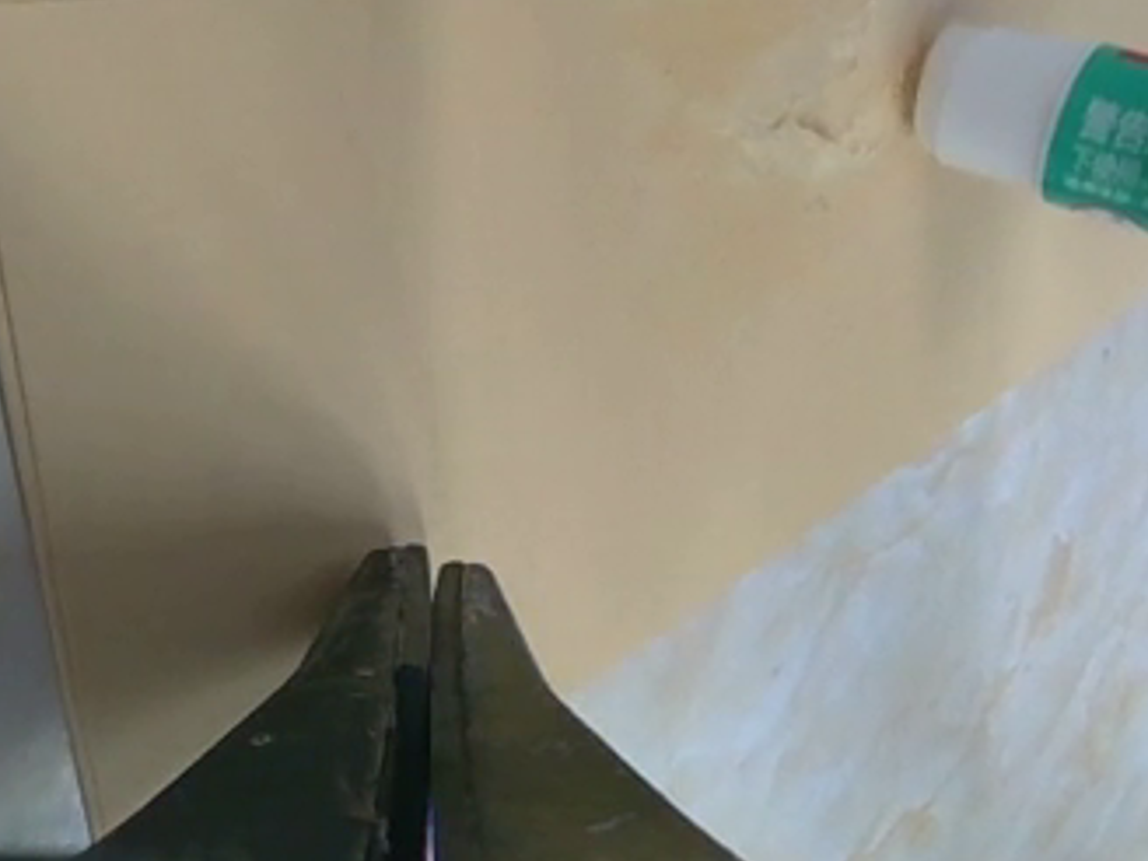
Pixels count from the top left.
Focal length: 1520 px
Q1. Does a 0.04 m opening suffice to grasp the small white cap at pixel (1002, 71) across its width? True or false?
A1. true

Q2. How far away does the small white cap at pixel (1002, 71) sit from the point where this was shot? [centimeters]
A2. That's 18 cm.

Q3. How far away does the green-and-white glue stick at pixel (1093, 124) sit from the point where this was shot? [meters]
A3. The green-and-white glue stick at pixel (1093, 124) sits about 0.17 m away.

